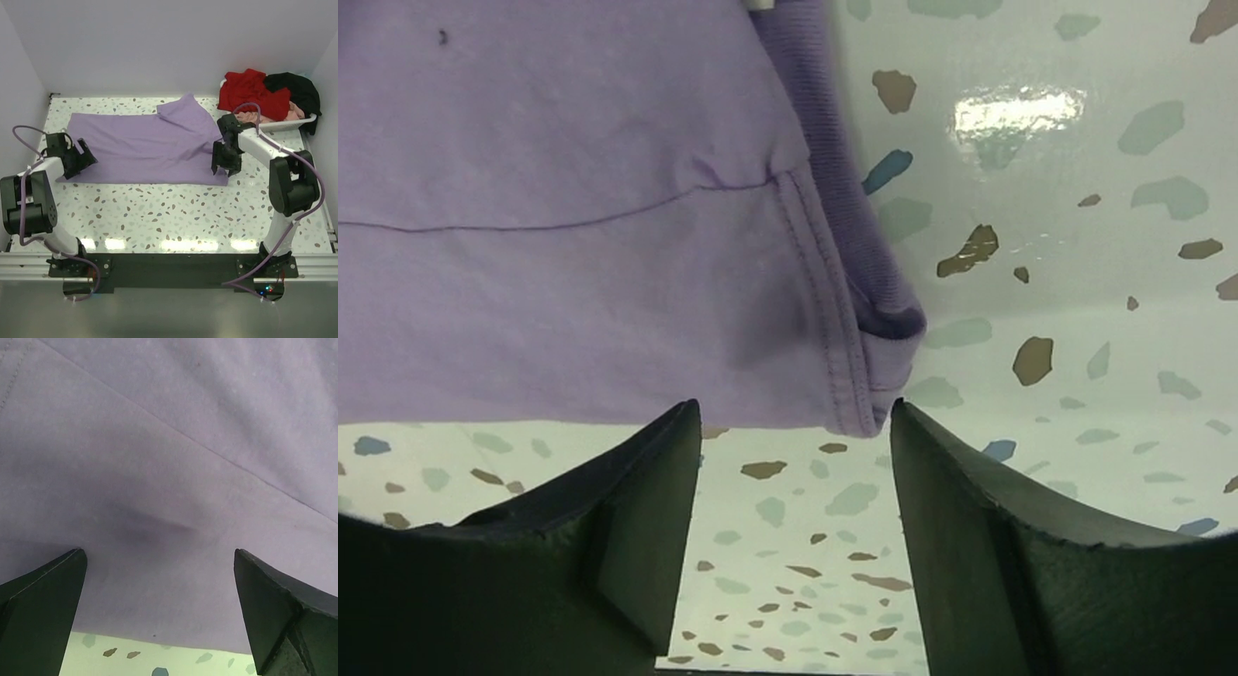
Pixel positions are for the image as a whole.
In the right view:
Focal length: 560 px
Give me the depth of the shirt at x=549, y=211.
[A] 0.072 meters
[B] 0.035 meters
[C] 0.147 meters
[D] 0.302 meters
C

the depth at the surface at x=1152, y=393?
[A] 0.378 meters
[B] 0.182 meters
B

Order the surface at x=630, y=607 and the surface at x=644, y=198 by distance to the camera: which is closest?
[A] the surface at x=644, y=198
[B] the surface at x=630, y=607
B

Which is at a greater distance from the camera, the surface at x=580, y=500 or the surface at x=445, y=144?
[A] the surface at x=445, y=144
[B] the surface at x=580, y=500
A

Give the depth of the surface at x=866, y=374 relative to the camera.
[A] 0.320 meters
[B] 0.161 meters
B

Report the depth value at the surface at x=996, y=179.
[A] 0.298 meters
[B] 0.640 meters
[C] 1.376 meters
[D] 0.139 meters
D

